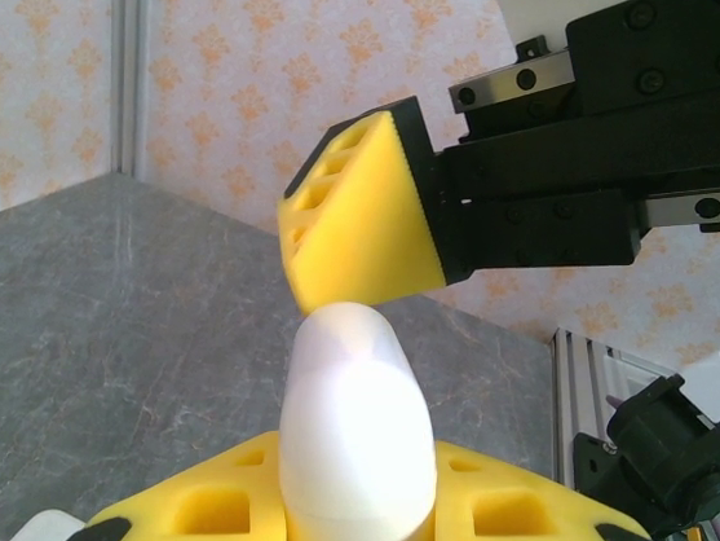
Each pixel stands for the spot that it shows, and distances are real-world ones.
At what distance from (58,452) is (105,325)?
0.499ft

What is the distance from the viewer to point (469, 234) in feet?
0.566

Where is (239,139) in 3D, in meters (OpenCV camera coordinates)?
(-0.180, -0.197, 0.763)

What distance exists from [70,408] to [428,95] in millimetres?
529

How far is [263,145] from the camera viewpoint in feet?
2.481

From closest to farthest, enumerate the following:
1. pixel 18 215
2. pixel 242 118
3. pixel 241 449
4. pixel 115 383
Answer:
pixel 241 449, pixel 115 383, pixel 18 215, pixel 242 118

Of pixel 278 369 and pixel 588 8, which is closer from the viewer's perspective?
pixel 588 8

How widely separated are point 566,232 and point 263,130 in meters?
0.657

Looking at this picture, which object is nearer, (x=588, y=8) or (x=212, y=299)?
(x=588, y=8)

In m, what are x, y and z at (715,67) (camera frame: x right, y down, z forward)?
(0.079, -0.045, 0.113)

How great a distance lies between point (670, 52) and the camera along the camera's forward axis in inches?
4.60

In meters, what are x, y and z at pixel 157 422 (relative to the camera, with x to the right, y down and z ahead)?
(-0.171, 0.128, 0.423)

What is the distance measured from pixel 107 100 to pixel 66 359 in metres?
0.470

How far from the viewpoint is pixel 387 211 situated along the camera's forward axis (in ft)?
0.462

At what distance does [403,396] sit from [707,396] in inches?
15.79

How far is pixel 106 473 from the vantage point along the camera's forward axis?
0.374m

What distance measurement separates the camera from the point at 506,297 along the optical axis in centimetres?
73.5

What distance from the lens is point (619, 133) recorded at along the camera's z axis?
133 millimetres

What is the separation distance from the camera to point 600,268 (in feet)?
2.223

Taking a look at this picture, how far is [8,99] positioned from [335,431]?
73.1 cm

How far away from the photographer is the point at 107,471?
1.231 feet

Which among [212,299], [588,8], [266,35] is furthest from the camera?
[266,35]
